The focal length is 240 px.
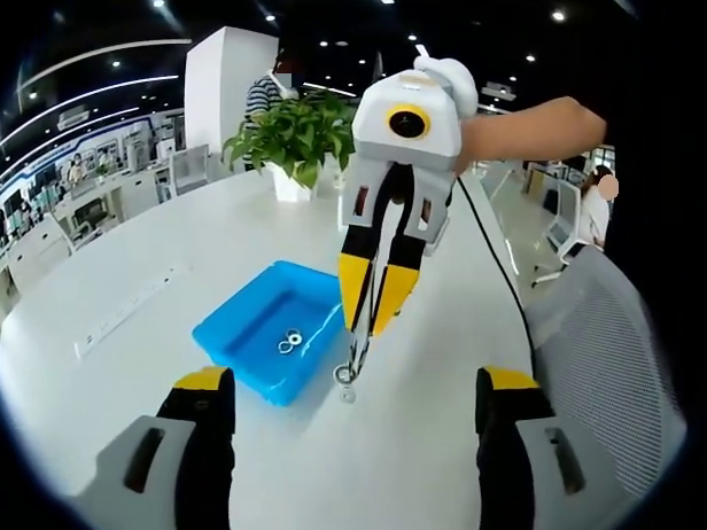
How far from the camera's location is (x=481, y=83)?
366.7 cm

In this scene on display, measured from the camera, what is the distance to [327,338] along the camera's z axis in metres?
0.258

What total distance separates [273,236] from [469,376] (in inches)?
17.73

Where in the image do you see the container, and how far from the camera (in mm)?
[258,332], 282 mm

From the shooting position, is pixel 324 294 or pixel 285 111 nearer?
pixel 324 294

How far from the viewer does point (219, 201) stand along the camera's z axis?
28.57 inches

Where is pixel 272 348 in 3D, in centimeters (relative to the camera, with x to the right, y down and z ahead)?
(-9.5, 9.8, 26.3)

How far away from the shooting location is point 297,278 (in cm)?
32.7

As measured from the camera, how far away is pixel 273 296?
0.326 metres

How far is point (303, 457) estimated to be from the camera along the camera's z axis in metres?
0.161

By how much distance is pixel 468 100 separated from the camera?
0.402 feet

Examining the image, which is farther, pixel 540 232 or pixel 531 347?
pixel 540 232

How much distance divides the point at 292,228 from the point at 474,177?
1.323m

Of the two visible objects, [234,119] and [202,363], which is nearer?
[202,363]

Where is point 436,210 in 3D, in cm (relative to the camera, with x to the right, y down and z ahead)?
(5.9, -3.8, 16.1)

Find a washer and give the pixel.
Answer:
(347, 375)

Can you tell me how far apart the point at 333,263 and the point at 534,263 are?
244.0 centimetres

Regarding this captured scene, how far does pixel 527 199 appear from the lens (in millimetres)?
4088

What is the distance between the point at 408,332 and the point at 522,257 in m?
2.428
